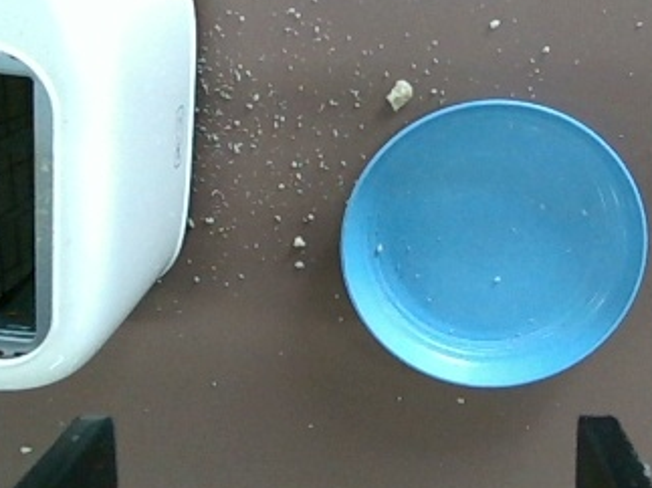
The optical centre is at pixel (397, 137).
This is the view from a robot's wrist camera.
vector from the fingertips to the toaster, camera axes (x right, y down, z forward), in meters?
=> (-0.140, -0.110, 0.171)
